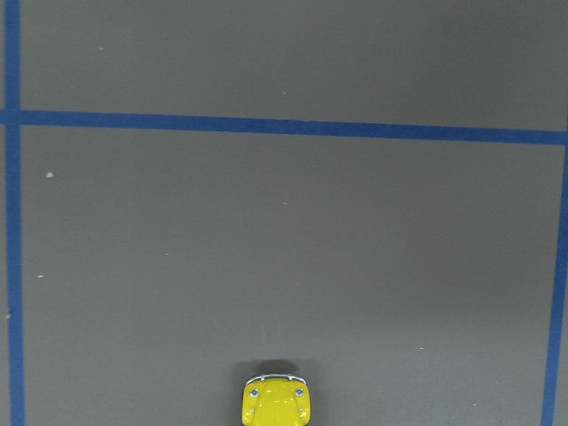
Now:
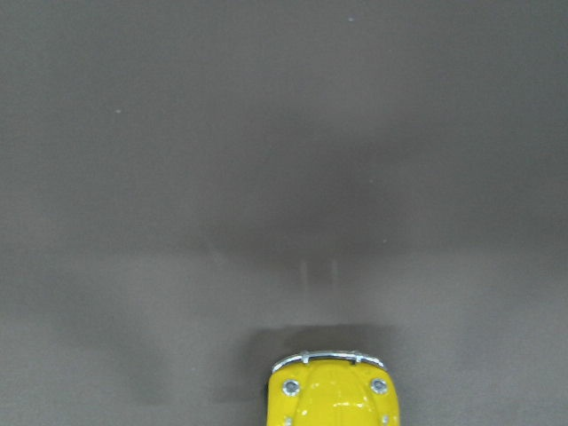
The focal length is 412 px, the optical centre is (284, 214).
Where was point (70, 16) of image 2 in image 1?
[101, 159]
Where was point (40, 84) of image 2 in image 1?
[84, 200]
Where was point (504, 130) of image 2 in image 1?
[377, 217]
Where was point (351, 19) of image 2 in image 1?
[275, 153]
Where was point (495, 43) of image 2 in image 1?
[369, 163]
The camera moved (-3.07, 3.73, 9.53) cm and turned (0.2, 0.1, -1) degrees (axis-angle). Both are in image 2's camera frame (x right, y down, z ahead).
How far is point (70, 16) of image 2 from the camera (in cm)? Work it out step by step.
Same point in image 1: (101, 159)
Lens distortion: small
Corrected for the turn = (101, 159) rotated by (-0.2, -0.1, 1) degrees = (101, 157)
Disparity in y = 157 - 16 = 141 px
Pixels from centre = 157 - 214 = -57 px
Depth = (focal length * move down - pixels from centre * move ahead) / disparity = (412 * 3.73 - (-57) * 9.53) / 141 = (1536.76 - (-543.21)) / 141 = 2079.97 / 141 = 14.8 cm
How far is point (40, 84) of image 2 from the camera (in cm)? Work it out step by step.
Same point in image 1: (84, 200)
Lens distortion: small
Corrected for the turn = (84, 200) rotated by (-0.2, -0.1, 1) degrees = (83, 198)
Disparity in y = 198 - 84 = 114 px
Pixels from centre = 198 - 214 = -16 px
Depth = (focal length * move down - pixels from centre * move ahead) / disparity = (412 * 3.73 - (-16) * 9.53) / 114 = (1536.76 - (-152.48)) / 114 = 1689.24 / 114 = 14.8 cm
